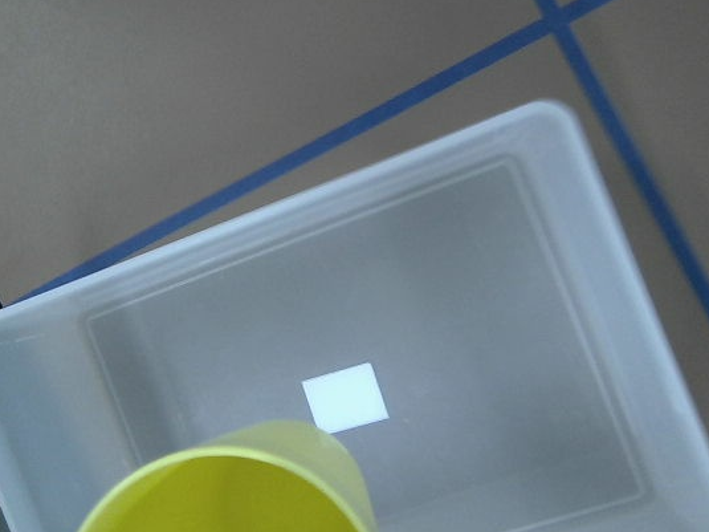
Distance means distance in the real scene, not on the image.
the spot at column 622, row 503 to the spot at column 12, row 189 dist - 421 millimetres.
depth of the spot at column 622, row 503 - 359 millimetres.
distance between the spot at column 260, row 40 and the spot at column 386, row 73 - 79 millimetres.
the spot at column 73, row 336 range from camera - 393 millimetres.
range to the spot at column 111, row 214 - 388 millimetres.
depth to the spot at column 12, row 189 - 396 millimetres.
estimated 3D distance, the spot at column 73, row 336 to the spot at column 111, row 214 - 83 millimetres.
